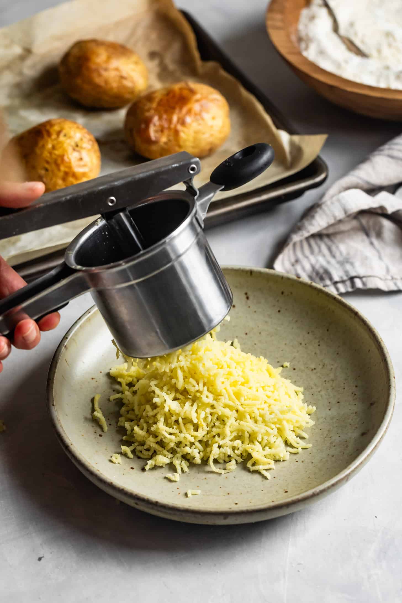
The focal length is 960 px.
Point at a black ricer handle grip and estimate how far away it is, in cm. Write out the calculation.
Pixel: (243, 166)
Endpoints: (214, 183), (273, 149)
Size in pixels = sqrt((273 - 214)**2 + (183 - 149)**2) = 68 px
Real size ~ 4.5 cm
Distance from the camera = focal length * real size / size in pixels = 960 * 4.5 / 68 = 63.5 cm
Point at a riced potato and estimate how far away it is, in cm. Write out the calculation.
Pixel: (209, 409)
Endpoints: (110, 398), (313, 421)
Size in pixels = sqrt((313 - 110)**2 + (421 - 398)**2) = 204 px
Real size ~ 13.7 cm
Distance from the camera = focal length * real size / size in pixels = 960 * 13.7 / 204 = 64.5 cm
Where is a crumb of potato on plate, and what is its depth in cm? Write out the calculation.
Pixel: (99, 414)
Endpoints: (94, 396), (103, 431)
Size in pixels = sqrt((103 - 94)**2 + (431 - 396)**2) = 36 px
Real size ~ 2.5 cm
Distance from the camera = focal length * real size / size in pixels = 960 * 2.5 / 36 = 66.7 cm
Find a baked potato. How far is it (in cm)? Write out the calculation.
Pixel: (178, 121)
Endpoints: (124, 129), (228, 113)
Size in pixels = sqrt((228 - 124)**2 + (129 - 113)**2) = 105 px
Real size ~ 10.1 cm
Distance from the camera = focal length * real size / size in pixels = 960 * 10.1 / 105 = 92.3 cm
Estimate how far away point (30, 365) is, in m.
0.760
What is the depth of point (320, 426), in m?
0.660
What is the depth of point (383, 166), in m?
0.868
